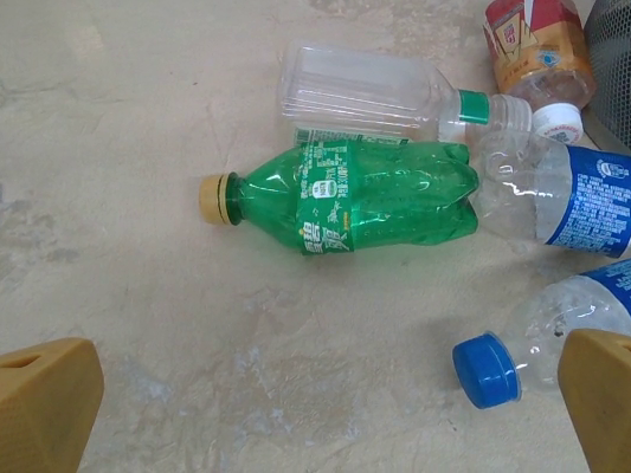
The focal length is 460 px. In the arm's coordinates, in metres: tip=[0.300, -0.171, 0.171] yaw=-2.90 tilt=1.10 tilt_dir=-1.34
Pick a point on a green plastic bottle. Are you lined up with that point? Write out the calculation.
Green plastic bottle: pixel (362, 195)
Where the gripper would land if it went straight down: (319, 455)
Gap right in the image ≈ 0.023 m
Gap up in the image ≈ 0.121 m
Image right, in the arm's axes = (cos(yaw), sin(yaw)) = (cos(-2.90), sin(-2.90)) = (-0.971, -0.239)
Image up, in the arm's axes = (-sin(yaw), cos(yaw)) = (0.239, -0.971)
Move = gap right · image right + gap up · image up = 0.023 · (-0.971, -0.239) + 0.121 · (0.239, -0.971) = (0.007, -0.123) m
Goal = tip + move = (0.300, -0.171) + (0.007, -0.123) = (0.307, -0.294) m
Distance to move = √(0.007² + (-0.123)²) = 0.123 m
Lined up (within 0.02 m)? 0.123 ≥ 0.02, so no
